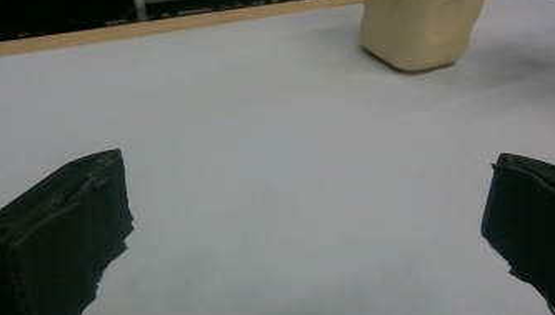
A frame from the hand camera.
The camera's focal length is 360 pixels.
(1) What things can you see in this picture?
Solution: Two dark gripper fingers, a white surface with a wooden-looking edge, and part of a beige object.
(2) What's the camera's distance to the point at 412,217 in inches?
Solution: approximately 8.1 in
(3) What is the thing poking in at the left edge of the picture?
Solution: A dark gripper finger
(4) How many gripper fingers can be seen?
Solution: Two
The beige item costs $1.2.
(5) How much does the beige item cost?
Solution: $1.2
